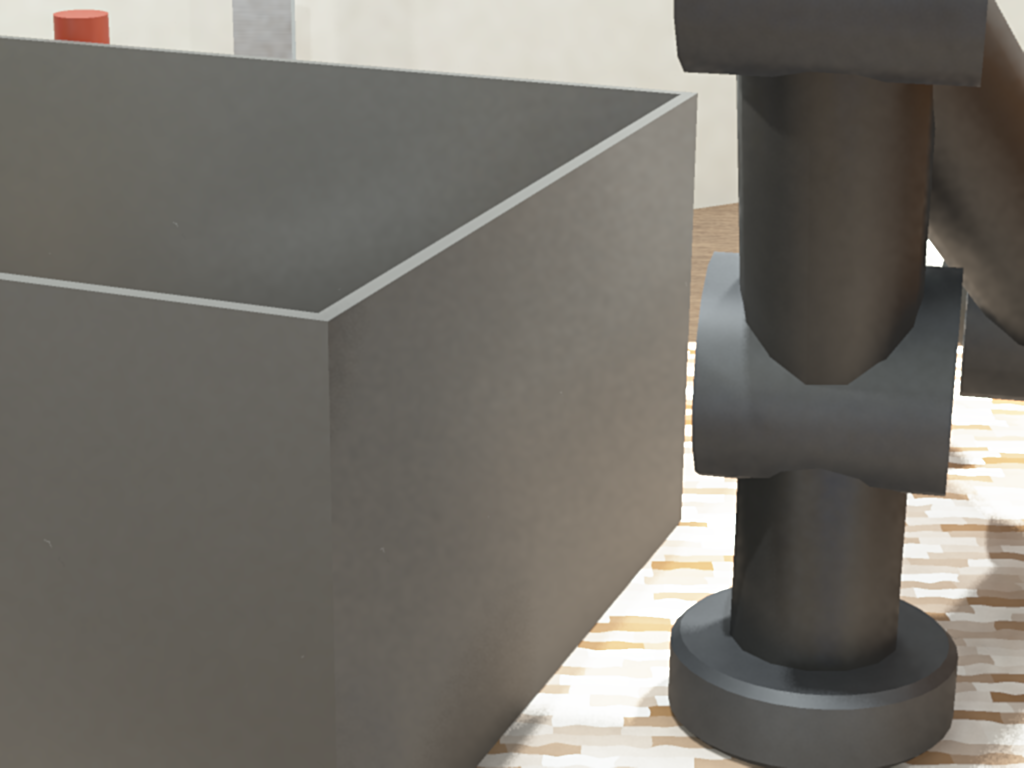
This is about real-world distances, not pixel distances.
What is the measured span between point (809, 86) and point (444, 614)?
23.7cm

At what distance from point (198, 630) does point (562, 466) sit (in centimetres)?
22.5

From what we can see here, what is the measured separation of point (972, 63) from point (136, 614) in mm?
332

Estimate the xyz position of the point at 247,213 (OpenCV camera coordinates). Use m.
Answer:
(-0.139, -0.090, 1.118)

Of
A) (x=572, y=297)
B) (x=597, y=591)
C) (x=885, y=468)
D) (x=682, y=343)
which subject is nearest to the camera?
(x=885, y=468)

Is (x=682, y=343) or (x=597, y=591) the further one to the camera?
(x=682, y=343)

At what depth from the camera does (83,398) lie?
705 millimetres

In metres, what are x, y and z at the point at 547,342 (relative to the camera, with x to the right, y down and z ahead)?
(0.014, -0.017, 0.857)

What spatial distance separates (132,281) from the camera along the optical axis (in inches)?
45.56

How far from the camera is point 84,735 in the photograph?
0.75 m

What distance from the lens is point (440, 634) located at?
787 millimetres

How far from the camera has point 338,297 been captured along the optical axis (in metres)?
1.11

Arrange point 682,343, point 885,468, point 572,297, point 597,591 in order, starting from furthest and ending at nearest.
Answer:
point 682,343
point 597,591
point 572,297
point 885,468

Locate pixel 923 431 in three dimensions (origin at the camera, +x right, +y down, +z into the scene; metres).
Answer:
(0.155, 0.018, 0.800)

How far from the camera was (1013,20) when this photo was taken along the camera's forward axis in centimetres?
510.8

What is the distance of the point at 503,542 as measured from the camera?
2.750ft

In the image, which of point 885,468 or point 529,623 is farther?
point 529,623

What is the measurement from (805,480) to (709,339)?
0.07 meters

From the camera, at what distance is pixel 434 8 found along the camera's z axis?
15.695 feet

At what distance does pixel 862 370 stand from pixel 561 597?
0.617ft

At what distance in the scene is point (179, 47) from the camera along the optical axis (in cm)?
449.3

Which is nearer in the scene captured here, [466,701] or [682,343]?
[466,701]

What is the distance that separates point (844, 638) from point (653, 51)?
4.38 meters
